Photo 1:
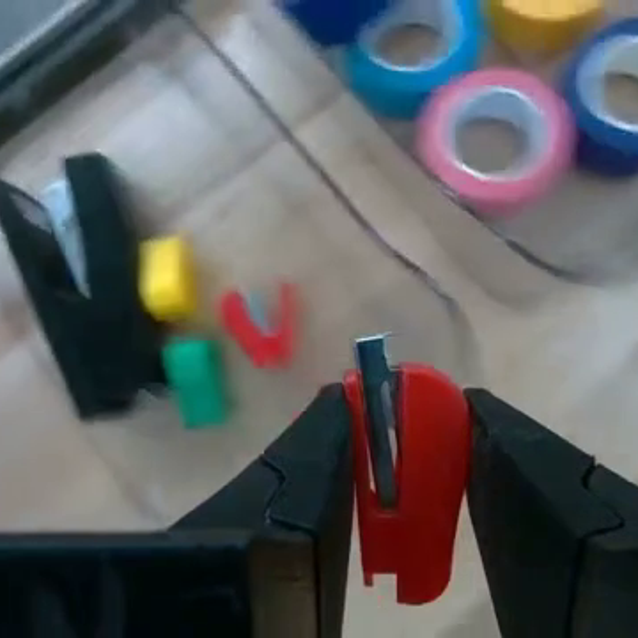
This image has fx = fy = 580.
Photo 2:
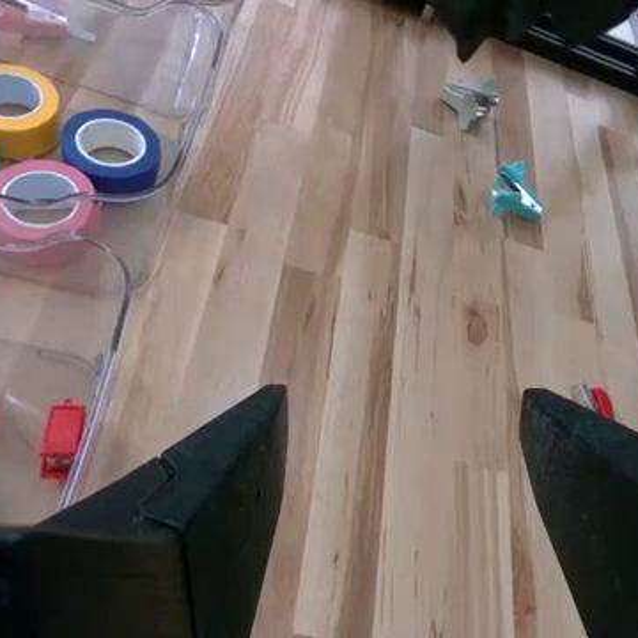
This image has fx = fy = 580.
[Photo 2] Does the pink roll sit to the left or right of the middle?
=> Left.
